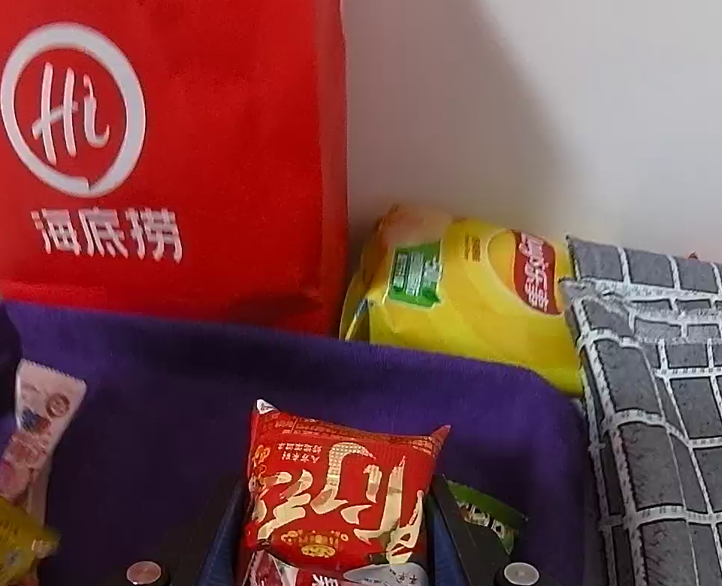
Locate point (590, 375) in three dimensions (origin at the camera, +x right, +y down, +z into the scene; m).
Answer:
(0.104, 0.034, 0.188)

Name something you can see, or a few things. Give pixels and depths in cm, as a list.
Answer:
- red snack packet (339, 488): 9.2 cm

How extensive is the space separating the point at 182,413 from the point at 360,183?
17.9 centimetres

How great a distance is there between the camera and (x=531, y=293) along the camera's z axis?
25.0cm

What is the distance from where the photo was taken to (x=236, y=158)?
16.9cm

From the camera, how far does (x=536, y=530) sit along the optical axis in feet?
0.528

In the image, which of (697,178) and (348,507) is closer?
(348,507)

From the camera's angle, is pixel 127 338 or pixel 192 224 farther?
pixel 127 338

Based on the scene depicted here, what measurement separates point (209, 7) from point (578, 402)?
247 mm

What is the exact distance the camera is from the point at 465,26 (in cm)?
22.8

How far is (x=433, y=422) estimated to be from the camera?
0.214 meters

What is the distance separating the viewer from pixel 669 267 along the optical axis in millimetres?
245

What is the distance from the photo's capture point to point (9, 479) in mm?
154

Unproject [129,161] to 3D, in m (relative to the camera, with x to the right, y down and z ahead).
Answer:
(-0.096, -0.059, 0.174)

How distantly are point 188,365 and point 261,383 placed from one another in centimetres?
4.2

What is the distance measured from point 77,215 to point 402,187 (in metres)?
0.196

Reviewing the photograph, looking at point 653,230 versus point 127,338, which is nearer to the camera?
point 127,338

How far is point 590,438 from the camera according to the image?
0.210 metres
